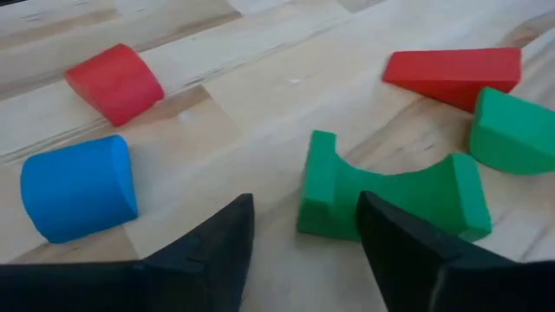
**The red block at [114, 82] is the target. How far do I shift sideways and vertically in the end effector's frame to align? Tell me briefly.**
Go 9.1 cm left and 4.2 cm up.

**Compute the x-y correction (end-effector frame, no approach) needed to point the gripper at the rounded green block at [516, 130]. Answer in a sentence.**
Before approaching the rounded green block at [516, 130], the arm must first move 9.3 cm right and 2.3 cm up.

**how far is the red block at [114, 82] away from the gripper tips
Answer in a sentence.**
The separation between the fingertips and the red block at [114, 82] measures 10.8 cm.

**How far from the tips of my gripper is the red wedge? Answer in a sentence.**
The gap from the gripper tips to the red wedge is around 11.2 cm.

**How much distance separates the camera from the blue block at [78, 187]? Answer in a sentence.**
From the look of it, the blue block at [78, 187] is 10.4 cm from the camera.

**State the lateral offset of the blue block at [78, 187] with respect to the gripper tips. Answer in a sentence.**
The left/right gap between the gripper fingers and the blue block at [78, 187] measures 8.6 cm left.

